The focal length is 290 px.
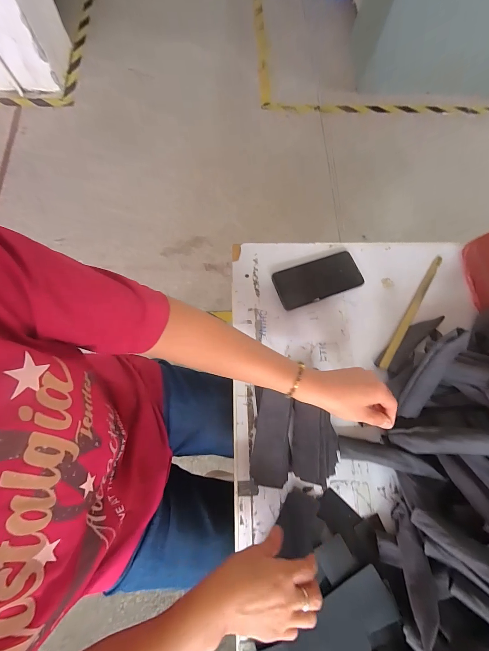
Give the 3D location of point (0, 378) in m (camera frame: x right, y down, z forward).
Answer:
(-0.174, 0.038, 0.204)

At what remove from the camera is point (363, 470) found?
45.8cm

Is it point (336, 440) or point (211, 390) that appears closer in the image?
point (336, 440)

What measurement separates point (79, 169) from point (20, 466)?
1.923m

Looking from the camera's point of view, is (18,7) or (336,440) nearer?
(336,440)

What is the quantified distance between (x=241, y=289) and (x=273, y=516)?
380mm

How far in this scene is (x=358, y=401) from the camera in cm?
36.6

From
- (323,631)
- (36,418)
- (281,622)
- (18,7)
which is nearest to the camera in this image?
(36,418)

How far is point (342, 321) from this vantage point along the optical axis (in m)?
0.533

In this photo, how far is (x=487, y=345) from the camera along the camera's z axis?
1.516 ft

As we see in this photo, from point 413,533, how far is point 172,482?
395mm

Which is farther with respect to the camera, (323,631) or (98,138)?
(98,138)

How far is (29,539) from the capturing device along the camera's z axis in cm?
22.0

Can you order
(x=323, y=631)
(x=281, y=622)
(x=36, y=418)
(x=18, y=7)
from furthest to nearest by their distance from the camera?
(x=18, y=7) > (x=323, y=631) > (x=281, y=622) > (x=36, y=418)

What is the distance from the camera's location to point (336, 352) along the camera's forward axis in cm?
51.3

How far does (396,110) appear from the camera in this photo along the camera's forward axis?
5.944ft

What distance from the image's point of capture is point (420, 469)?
0.417 metres

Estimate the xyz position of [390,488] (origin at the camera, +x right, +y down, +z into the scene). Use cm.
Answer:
(23.0, 25.7, 45.0)

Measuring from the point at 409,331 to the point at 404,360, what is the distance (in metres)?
0.064

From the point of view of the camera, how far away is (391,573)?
0.394m

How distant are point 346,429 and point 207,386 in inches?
10.02

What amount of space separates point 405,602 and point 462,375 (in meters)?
0.311

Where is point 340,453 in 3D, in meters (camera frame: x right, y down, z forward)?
(0.151, 0.202, 0.452)
